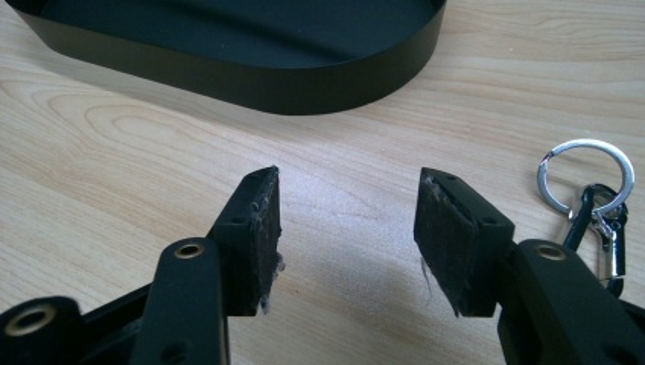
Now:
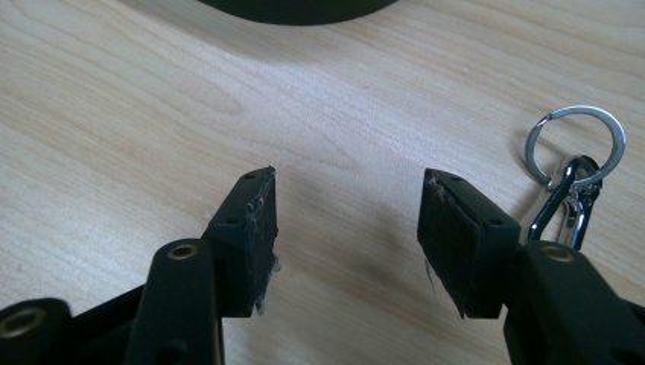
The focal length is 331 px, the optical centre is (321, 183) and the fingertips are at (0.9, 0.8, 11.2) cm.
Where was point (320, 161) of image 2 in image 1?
[345, 214]
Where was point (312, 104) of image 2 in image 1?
[337, 169]
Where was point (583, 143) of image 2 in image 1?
[596, 177]
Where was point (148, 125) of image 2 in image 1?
[203, 198]
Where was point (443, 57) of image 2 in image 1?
[446, 122]
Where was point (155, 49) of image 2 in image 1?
[212, 143]
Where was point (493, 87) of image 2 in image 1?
[496, 140]
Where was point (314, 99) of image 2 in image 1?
[338, 166]
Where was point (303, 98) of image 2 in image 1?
[329, 165]
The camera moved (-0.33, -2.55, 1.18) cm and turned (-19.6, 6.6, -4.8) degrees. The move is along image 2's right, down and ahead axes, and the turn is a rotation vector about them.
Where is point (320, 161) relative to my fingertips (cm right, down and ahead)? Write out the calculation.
Same point in image 1: (345, 214)
Lens distortion: small
Without the rotation = (345, 214) rotated by (19.6, -6.6, 4.8) degrees = (309, 99)
Disparity in y = 99 − 161 = -62 px
Pixels from centre = 99 − 183 = -84 px
Depth = (focal length × move down − pixels from centre × move ahead) / disparity = (331 × (-2.55) − (-84) × 1.18) / (-62) = (-844.05 − (-99.12)) / (-62) = -744.93 / (-62) = 12.0 cm
Right of the camera = (x − centre x) × depth / focal length = (320 − 321) × 12.0 / 331 = 0.0 cm
Down from the camera = (y − centre y) × depth / focal length = (161 − 183) × 12.0 / 331 = -0.8 cm
From the fingertips = (right, down, depth) − fingertips = (0.0, -0.8, 12.0) − (0.9, 0.8, 11.2) = (-0.9, -1.6, 0.8) cm
Is that point where the fingertips would close? maybe
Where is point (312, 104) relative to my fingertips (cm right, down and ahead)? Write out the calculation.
Same point in image 1: (337, 169)
Lens distortion: small
Without the rotation = (337, 169) rotated by (19.6, -6.6, 4.8) degrees = (304, 49)
Disparity in y = 49 − 104 = -55 px
Pixels from centre = 49 − 183 = -134 px
Depth = (focal length × move down − pixels from centre × move ahead) / disparity = (331 × (-2.55) − (-134) × 1.18) / (-55) = (-844.05 − (-158.12)) / (-55) = -685.93 / (-55) = 12.5 cm
Right of the camera = (x − centre x) × depth / focal length = (312 − 321) × 12.5 / 331 = -0.3 cm
Down from the camera = (y − centre y) × depth / focal length = (104 − 183) × 12.5 / 331 = -3.0 cm
From the fingertips = (right, down, depth) − fingertips = (-0.3, -3.0, 12.5) − (0.9, 0.8, 11.2) = (-1.2, -3.8, 1.3) cm
Is that point where the fingertips would close? no
